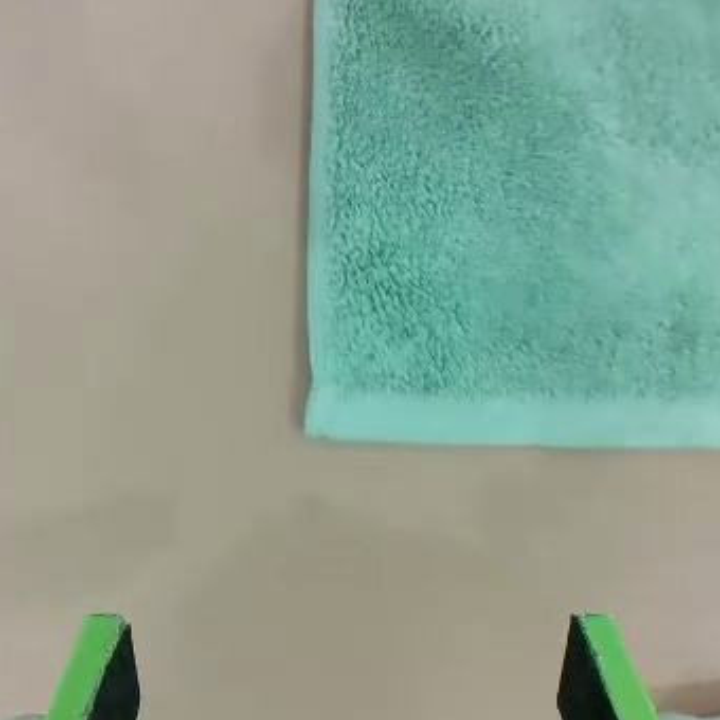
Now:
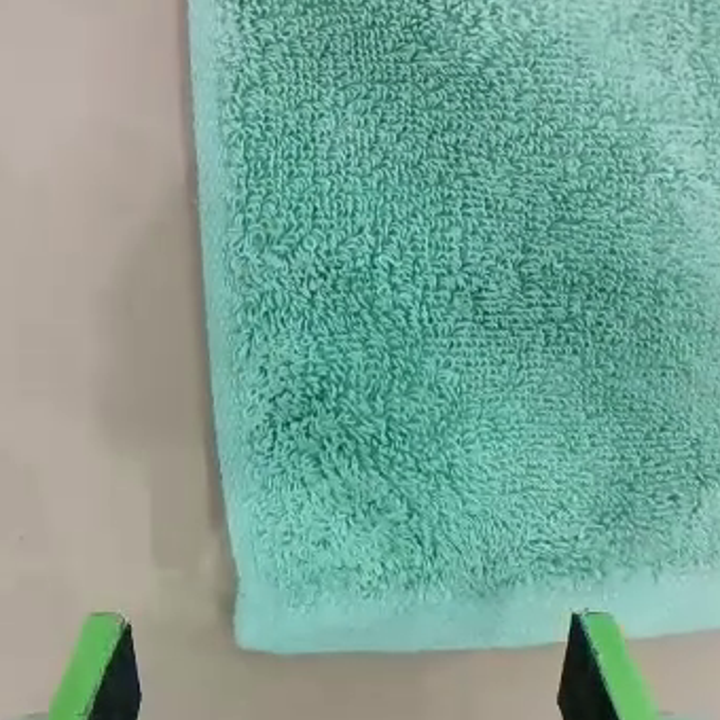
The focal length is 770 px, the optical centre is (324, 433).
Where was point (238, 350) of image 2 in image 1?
[328, 221]
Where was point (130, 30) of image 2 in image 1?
[276, 15]
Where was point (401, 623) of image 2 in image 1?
[418, 419]
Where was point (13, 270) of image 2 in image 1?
[182, 158]
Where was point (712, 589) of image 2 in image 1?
[628, 414]
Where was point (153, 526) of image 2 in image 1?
[257, 338]
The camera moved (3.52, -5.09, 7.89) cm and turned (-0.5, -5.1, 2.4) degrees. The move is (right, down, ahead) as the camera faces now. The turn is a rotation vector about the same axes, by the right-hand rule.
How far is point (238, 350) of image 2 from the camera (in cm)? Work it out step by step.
Same point in image 1: (328, 221)
Lens distortion: small
With the camera's turn undone = (328, 221) rotated by (0.5, 5.1, -2.4) degrees = (388, 211)
Shift in x = 388 - 238 = 150 px
Pixels from centre = 388 - 324 = 64 px
Depth = (focal length · move right - pixels from centre · move ahead) / shift = (770 · 3.52 - 64 · 7.89) / 150 = (2710.4 - 504.96) / 150 = 2205.44 / 150 = 14.7 cm
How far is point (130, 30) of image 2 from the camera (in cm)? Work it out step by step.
Same point in image 1: (276, 15)
Lens distortion: too large to triangulate
Estimated depth ≈ 12.8 cm
